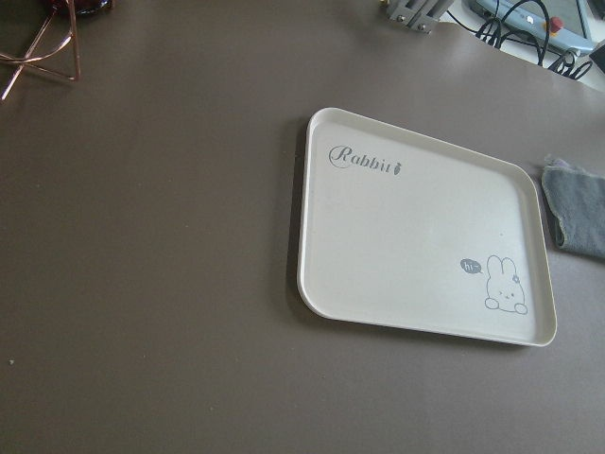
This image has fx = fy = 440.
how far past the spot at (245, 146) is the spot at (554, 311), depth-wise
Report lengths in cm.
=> 6.8
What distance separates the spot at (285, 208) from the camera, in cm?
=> 41.2
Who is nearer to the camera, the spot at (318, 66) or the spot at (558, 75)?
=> spot at (318, 66)
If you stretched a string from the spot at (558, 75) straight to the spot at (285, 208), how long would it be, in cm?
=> 52.5
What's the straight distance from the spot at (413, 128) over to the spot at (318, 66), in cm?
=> 13.0
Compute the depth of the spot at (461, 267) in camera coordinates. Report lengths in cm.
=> 46.9
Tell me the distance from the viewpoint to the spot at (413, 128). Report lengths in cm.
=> 51.1
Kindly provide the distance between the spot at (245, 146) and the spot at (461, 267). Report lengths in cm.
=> 25.9
